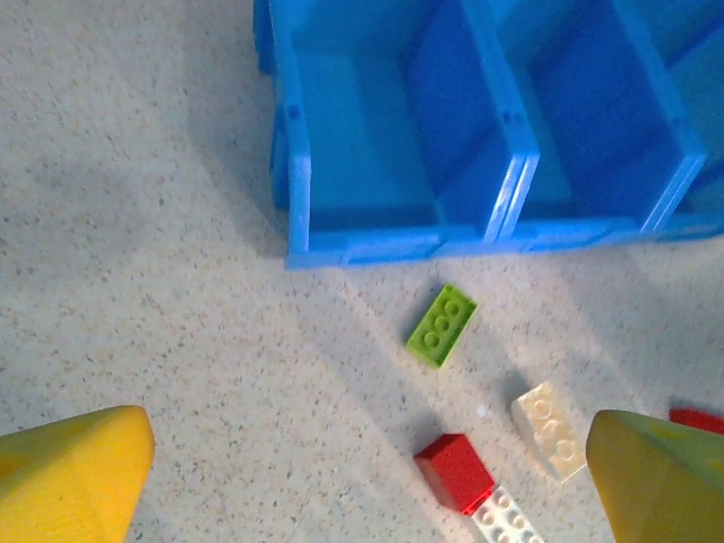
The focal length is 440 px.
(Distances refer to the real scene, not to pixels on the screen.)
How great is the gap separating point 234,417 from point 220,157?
7.91 inches

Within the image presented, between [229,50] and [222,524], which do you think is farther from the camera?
[229,50]

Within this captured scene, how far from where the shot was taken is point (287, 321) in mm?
323

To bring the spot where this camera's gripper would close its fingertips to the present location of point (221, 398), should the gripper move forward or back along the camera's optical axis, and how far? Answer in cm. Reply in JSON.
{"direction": "forward", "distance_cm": 20.1}

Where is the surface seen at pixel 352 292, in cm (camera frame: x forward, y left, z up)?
(34.3, 0.7, -1.7)

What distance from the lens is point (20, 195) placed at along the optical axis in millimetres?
305

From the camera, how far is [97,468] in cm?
7.6

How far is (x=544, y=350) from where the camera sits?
36.9cm

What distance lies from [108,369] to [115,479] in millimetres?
234

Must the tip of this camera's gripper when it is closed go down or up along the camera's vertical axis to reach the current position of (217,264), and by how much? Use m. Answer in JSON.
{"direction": "up", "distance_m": 0.039}

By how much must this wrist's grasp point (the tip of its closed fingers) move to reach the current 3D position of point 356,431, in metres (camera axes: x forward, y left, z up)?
(0.216, 0.005, -0.079)

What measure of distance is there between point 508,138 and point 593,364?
216 mm

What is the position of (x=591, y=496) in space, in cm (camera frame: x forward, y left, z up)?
(33.5, -17.6, -17.3)

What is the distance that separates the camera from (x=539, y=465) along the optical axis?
0.33 metres

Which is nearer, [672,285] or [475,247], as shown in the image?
[475,247]

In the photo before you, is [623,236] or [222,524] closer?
[222,524]

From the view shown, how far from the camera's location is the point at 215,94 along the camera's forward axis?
37.3 cm

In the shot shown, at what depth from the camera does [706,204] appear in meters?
0.44

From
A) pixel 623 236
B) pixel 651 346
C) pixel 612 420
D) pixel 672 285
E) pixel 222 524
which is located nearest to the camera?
pixel 612 420

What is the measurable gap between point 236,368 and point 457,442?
0.517 ft

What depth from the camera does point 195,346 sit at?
11.84 inches

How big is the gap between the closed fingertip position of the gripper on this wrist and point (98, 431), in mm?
51

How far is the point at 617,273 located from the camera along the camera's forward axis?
0.42 m

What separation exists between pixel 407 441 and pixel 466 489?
5.1 cm

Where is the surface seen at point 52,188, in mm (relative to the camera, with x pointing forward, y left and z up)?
(312, 222, 59)

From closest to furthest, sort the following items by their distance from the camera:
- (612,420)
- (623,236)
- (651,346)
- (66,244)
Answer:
(612,420)
(66,244)
(623,236)
(651,346)

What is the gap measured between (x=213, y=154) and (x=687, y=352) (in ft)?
1.50
